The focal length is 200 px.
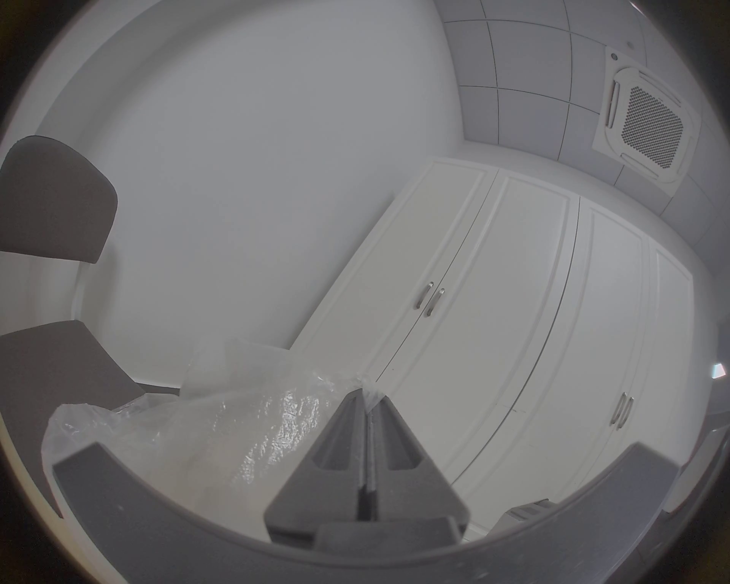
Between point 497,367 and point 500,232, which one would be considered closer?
point 497,367

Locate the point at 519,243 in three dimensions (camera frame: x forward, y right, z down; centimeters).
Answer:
(58.2, 55.6, -17.8)

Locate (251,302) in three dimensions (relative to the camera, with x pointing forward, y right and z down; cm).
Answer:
(80.4, -50.6, 4.4)

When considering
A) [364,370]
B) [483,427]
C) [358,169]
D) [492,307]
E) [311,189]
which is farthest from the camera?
[358,169]

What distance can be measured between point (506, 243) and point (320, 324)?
0.788 meters

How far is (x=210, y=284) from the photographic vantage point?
0.629 meters

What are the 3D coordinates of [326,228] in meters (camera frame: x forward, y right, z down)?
(0.935, -0.186, -0.319)

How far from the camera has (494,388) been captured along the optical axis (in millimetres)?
477

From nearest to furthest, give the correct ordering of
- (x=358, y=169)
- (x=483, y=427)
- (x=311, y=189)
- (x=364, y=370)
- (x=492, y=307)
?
(x=483, y=427)
(x=492, y=307)
(x=364, y=370)
(x=311, y=189)
(x=358, y=169)

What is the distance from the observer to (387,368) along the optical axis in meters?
0.631

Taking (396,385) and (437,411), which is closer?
(437,411)

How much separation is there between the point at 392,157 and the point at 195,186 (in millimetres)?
1009

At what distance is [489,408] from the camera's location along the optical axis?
46.1cm

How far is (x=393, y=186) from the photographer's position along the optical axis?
3.766 ft

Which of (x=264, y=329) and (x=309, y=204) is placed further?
(x=264, y=329)

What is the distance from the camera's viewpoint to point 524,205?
61.2 cm

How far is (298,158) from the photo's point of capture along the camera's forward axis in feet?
2.157

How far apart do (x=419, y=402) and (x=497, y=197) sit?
2.750 feet

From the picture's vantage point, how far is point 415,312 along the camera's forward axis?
661 millimetres

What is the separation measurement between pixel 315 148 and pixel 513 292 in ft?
3.005

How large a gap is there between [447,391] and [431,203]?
29.30 inches

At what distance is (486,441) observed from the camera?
1.400 ft

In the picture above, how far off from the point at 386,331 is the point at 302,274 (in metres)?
0.530
